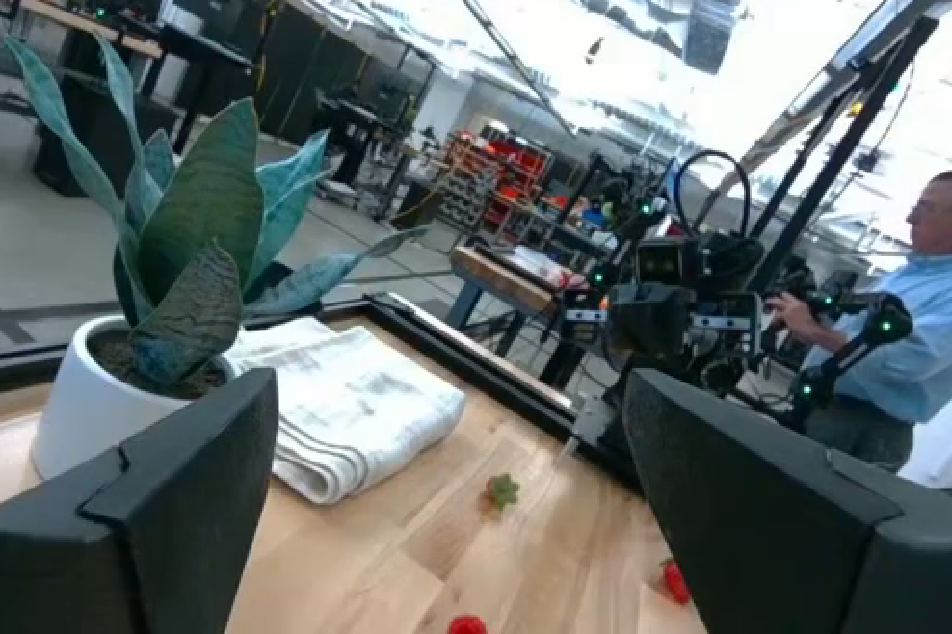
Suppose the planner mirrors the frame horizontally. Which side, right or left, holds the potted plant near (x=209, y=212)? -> right
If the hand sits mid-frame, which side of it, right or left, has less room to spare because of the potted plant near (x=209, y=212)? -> left
